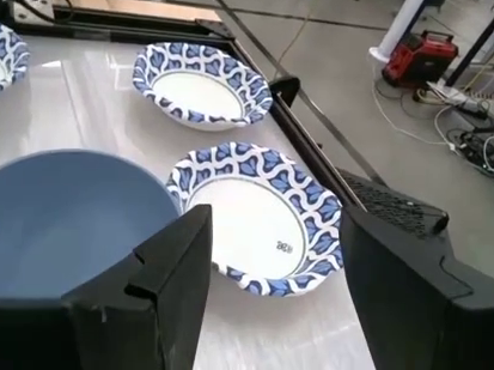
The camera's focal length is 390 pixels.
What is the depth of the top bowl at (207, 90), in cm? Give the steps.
Actual size ≈ 19.1 cm
Edge pixels: (138, 55), (263, 118)
Apparent size = √((263 − 138)² + (118 − 55)²) = 140 px
Depth = focal length × actual size / apparent size = 390 × 19.1 / 140 = 53.2 cm
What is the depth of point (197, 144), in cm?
49.7
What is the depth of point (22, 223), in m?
0.29
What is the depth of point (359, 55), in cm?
333.8
